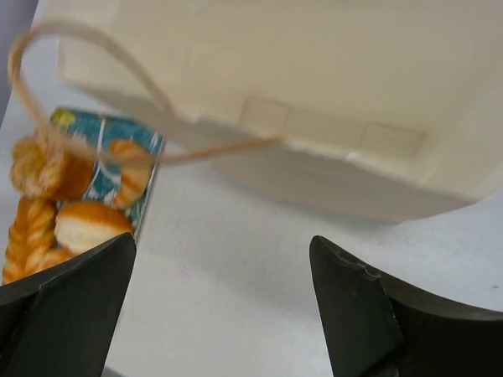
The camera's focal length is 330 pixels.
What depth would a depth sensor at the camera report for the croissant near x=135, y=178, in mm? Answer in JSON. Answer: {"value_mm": 512}
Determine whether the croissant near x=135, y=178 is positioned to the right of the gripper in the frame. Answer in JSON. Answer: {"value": false}
